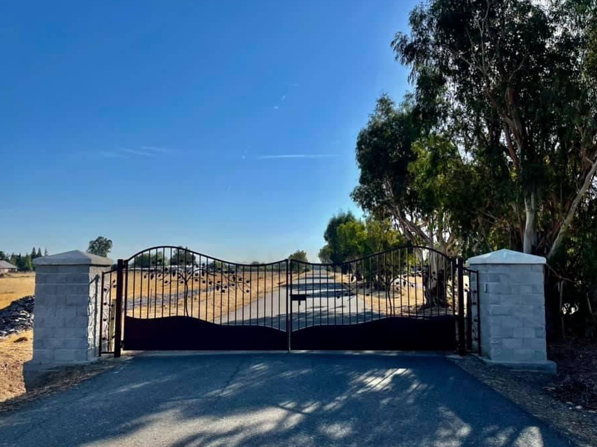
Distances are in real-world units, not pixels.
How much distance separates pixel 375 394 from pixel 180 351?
4.00 m

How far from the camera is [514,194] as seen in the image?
8.91 meters

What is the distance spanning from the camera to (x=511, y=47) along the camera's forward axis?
8.87 meters

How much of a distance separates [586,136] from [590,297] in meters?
3.66

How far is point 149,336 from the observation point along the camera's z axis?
25.2ft

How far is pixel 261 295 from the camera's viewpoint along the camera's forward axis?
2678 cm

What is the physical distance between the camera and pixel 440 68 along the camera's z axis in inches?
395

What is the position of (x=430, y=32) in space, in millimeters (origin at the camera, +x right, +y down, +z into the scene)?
(3016, -4373, 9763)

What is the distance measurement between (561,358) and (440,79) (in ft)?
21.4

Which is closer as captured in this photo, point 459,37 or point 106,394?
point 106,394

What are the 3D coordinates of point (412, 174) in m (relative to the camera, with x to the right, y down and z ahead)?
(4.34, -1.87, 16.19)

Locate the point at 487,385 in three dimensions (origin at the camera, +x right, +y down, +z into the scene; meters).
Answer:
(2.60, 2.24, 5.83)

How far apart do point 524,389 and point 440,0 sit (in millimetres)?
7839

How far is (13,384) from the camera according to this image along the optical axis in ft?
26.8

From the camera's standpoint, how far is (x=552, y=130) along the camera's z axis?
902 centimetres

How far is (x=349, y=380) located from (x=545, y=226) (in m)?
6.75

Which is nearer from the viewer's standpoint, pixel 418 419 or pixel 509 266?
pixel 418 419

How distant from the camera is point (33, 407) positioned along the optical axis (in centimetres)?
505

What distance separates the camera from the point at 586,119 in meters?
7.94

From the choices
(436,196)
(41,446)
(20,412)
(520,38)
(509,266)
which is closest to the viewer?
(41,446)

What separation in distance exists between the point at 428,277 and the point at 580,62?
5.25m

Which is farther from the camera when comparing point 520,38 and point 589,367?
point 520,38

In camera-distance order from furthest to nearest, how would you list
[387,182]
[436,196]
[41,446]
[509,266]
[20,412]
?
[387,182]
[436,196]
[509,266]
[20,412]
[41,446]
